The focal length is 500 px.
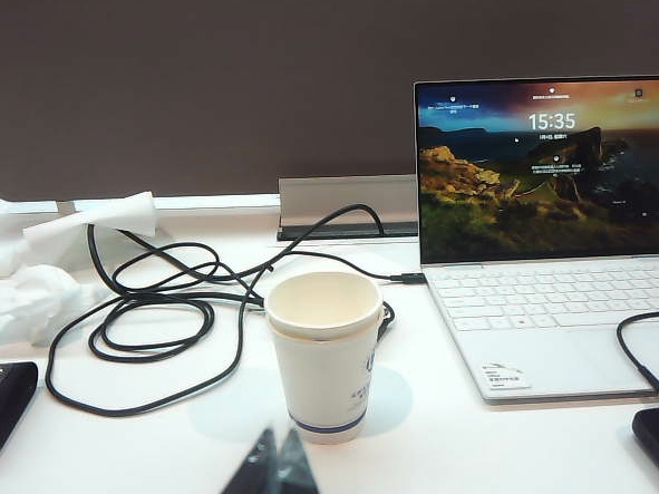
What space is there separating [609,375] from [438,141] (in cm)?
28.2

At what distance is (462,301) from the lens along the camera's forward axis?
1.550ft

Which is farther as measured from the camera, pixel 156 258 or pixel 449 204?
pixel 156 258

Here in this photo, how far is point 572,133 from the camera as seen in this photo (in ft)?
1.792

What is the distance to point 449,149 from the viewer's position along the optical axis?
0.542 meters

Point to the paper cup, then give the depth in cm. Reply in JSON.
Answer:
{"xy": [323, 350], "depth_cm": 28.7}

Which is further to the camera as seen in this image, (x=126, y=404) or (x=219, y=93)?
(x=219, y=93)

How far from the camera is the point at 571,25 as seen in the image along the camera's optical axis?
0.657 meters

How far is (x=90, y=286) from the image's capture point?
1.710 feet

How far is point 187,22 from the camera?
0.643 metres

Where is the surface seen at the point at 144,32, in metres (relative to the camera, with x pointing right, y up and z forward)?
(-0.235, 0.273, 0.647)

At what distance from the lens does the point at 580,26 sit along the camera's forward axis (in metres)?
0.658

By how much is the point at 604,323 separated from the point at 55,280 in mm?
522

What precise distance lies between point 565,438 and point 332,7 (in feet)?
1.801

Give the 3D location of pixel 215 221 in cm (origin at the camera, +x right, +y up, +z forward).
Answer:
(-15.9, 3.6, 70.5)

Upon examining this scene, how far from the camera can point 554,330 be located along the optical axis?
16.79 inches

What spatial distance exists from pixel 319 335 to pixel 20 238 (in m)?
0.552

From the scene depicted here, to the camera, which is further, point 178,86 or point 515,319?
point 178,86
